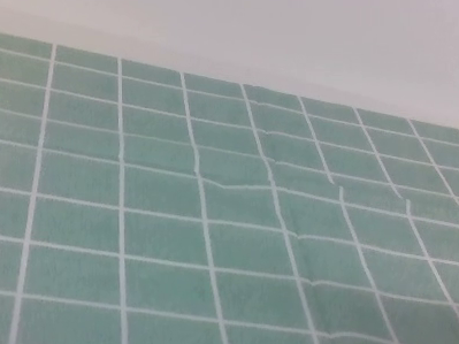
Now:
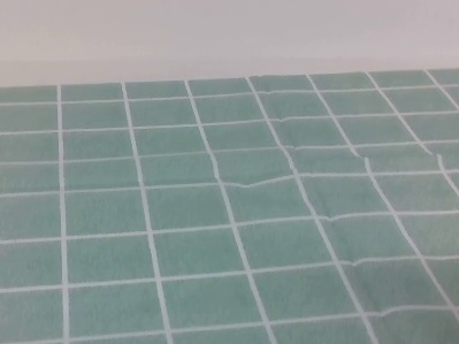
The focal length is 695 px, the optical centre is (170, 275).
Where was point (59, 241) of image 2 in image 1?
[28, 195]
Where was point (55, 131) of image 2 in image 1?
[43, 88]
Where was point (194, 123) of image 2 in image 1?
[183, 115]
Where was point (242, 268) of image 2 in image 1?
[205, 264]
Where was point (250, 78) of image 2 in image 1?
[244, 86]
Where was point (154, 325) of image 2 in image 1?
[111, 299]
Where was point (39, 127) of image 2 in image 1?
[28, 80]
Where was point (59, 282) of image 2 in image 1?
[21, 236]
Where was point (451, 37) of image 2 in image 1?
[439, 94]
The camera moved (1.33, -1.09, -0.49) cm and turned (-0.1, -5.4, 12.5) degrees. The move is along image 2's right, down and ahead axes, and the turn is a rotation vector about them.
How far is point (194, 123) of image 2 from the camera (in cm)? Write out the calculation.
Same point in image 1: (183, 115)
Lens distortion: small
Without the rotation = (183, 115) rotated by (0.1, 5.4, -12.5) degrees = (213, 107)
Disparity in x = 213 - 194 = 19 px
Pixels from centre = 213 - 170 = 43 px
Depth = (focal length · move right - pixels from centre · move ahead) / disparity = (695 · 1.33 - 43 · (-0.49)) / 19 = (924.35 - (-21.07)) / 19 = 945.42 / 19 = 49.8 cm
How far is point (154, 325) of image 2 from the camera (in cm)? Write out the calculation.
Same point in image 1: (111, 299)
Lens distortion: small
Without the rotation = (111, 299) rotated by (0.1, 5.4, -12.5) degrees = (183, 303)
Disparity in x = 183 - 154 = 29 px
Pixels from centre = 183 - 170 = 13 px
Depth = (focal length · move right - pixels from centre · move ahead) / disparity = (695 · 1.33 - 13 · (-0.49)) / 29 = (924.35 - (-6.37)) / 29 = 930.72 / 29 = 32.1 cm
